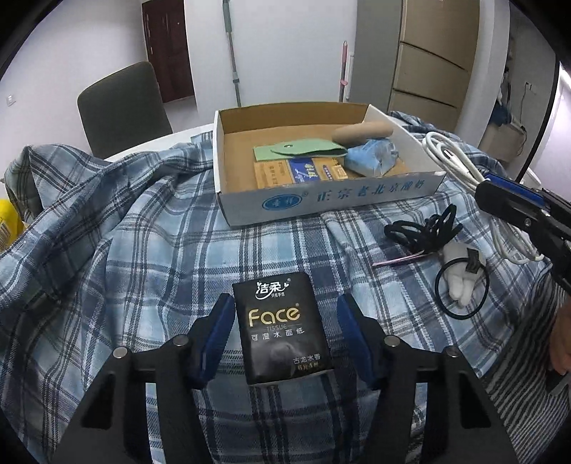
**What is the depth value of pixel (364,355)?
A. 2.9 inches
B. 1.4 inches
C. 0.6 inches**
A. 2.9 inches

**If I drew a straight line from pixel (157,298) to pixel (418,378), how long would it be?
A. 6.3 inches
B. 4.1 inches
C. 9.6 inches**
A. 6.3 inches

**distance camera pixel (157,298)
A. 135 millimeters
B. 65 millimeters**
A. 135 millimeters

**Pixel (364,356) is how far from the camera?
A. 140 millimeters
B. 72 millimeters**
B. 72 millimeters

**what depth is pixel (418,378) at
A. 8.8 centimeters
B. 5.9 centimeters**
B. 5.9 centimeters

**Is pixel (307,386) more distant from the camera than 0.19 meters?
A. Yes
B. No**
B. No

